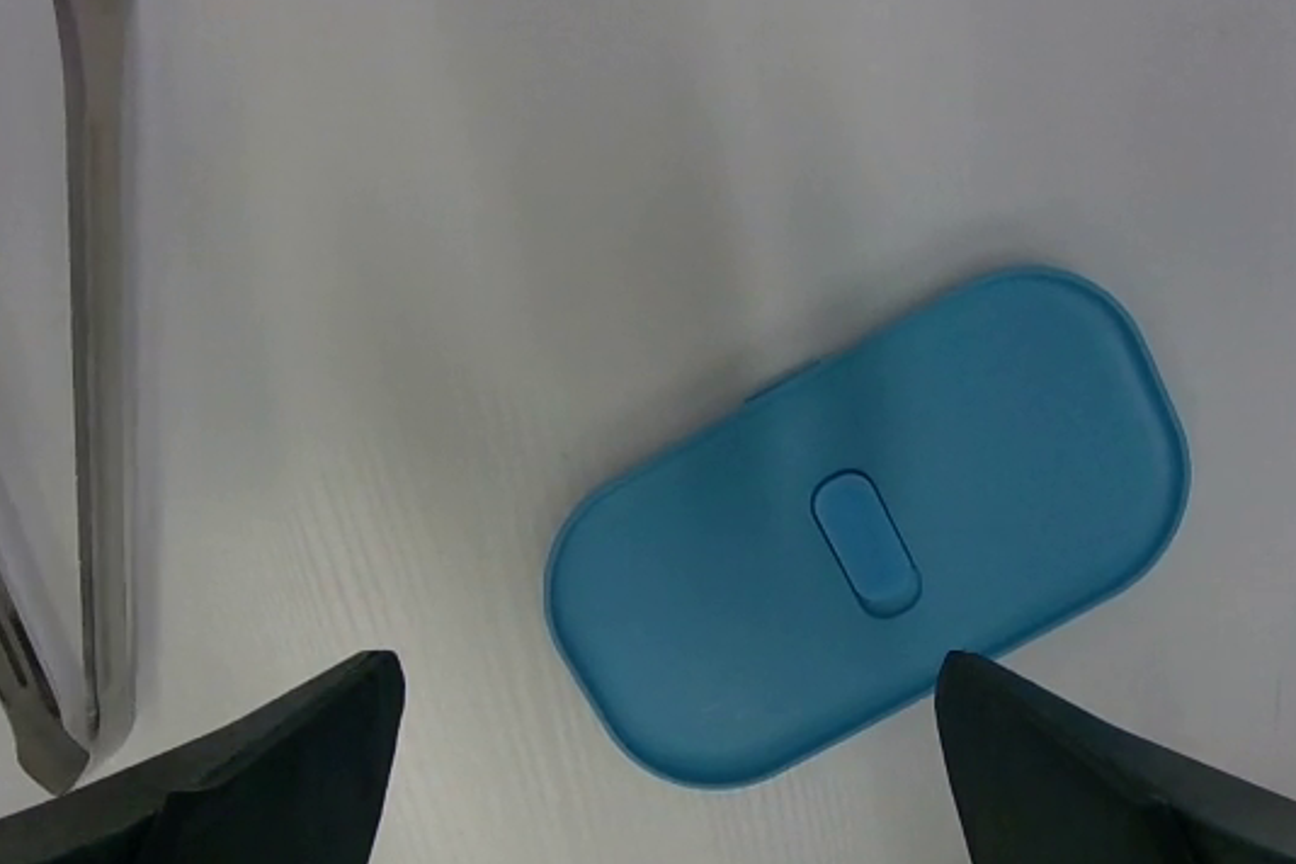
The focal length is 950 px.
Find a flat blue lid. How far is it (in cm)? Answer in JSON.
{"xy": [865, 544], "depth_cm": 27.7}
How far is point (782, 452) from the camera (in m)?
0.272
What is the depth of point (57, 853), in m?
0.073
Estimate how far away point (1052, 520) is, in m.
0.276
